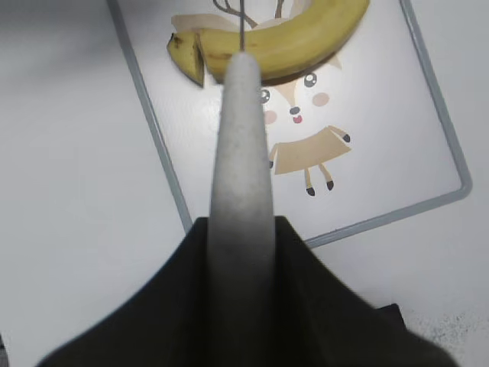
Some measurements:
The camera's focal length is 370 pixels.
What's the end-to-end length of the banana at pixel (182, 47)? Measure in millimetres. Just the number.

34

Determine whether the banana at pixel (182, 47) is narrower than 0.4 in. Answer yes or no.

No

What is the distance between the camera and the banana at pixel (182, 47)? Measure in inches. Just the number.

11.1

